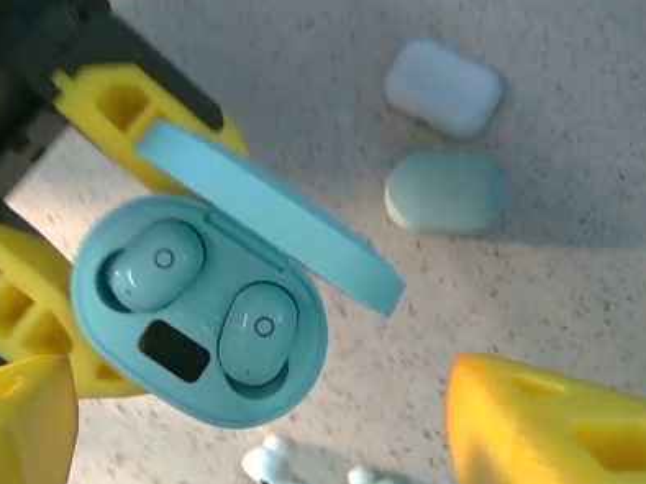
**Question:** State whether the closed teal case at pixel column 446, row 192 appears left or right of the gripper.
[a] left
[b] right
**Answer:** [b]

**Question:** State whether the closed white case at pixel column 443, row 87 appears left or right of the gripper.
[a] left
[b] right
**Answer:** [b]

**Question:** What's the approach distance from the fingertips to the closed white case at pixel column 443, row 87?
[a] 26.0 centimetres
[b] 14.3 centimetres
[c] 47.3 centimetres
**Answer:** [a]

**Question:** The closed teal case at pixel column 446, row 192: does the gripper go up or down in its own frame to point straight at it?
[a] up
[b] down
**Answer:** [b]

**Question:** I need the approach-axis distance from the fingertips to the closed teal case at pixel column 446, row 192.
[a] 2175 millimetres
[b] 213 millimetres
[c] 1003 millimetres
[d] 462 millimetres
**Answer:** [b]

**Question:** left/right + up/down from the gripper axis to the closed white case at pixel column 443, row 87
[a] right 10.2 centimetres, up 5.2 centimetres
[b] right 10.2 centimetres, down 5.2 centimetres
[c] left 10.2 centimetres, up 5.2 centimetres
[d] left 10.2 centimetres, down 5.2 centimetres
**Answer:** [b]

